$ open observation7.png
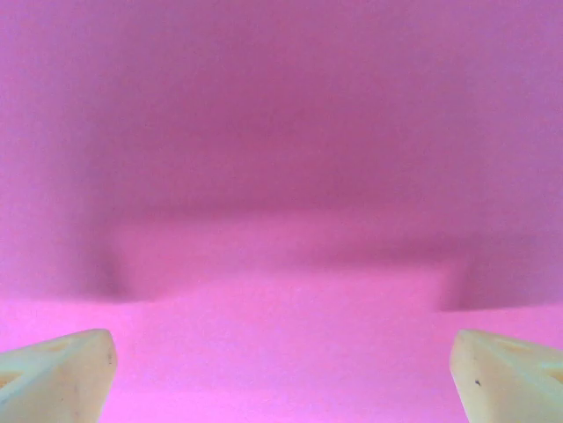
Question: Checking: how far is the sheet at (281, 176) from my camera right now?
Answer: ~3.5 inches.

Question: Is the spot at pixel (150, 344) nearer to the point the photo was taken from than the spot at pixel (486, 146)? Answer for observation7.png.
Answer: No.

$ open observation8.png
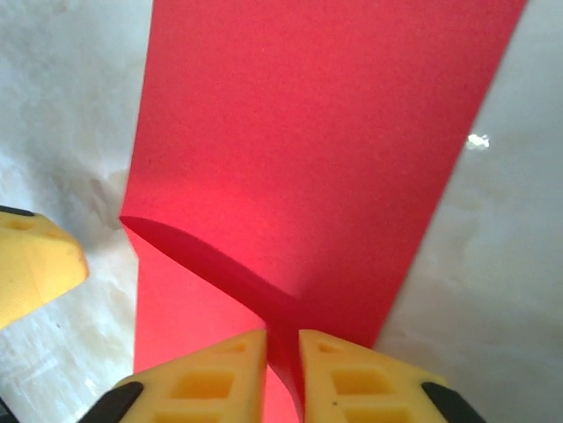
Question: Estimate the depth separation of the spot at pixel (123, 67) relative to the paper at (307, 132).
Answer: ~1.3 inches.

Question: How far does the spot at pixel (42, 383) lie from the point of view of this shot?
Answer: ~9.9 inches.

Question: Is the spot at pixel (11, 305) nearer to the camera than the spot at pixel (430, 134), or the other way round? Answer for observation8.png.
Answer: The spot at pixel (430, 134).

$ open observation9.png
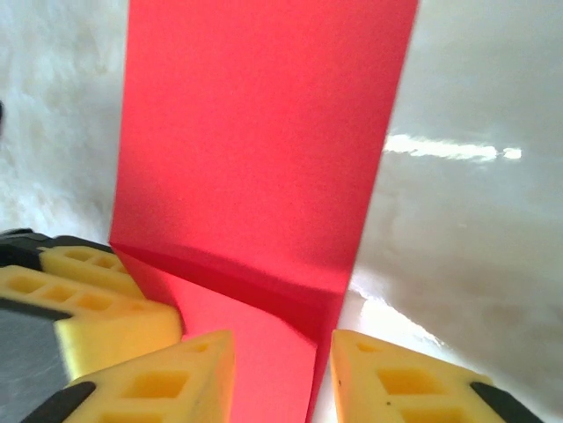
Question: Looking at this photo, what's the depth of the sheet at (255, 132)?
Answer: ~4.6 inches.

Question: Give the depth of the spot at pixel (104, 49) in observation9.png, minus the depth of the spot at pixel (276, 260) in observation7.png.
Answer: 2.6 inches.

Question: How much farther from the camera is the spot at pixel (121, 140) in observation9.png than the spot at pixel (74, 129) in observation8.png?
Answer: 0.9 inches.

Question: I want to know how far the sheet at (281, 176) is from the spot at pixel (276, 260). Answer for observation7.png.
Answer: ~1.0 inches.

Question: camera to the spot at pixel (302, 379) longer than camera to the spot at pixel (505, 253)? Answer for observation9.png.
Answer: Yes.

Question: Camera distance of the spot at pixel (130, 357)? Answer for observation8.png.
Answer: ~6.4 inches.

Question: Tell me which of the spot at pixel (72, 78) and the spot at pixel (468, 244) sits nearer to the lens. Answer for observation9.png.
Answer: The spot at pixel (468, 244).

